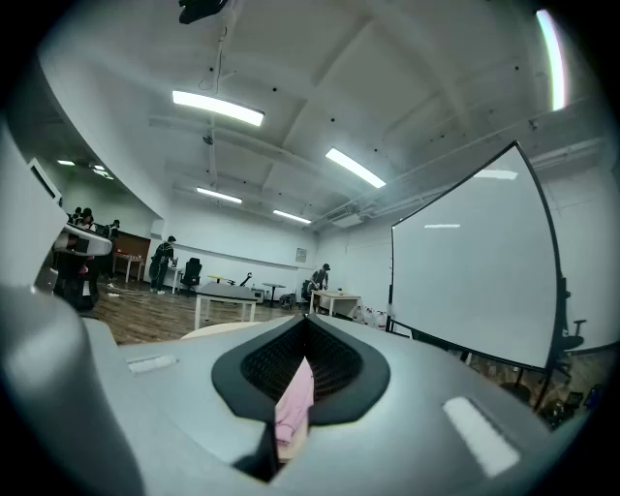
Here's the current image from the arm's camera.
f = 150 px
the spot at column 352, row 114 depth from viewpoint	1.9 meters
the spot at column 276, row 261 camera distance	5.3 meters
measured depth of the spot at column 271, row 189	4.0 meters
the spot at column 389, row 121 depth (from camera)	1.8 meters
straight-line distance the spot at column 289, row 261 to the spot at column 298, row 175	3.2 meters
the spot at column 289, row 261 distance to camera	5.5 meters
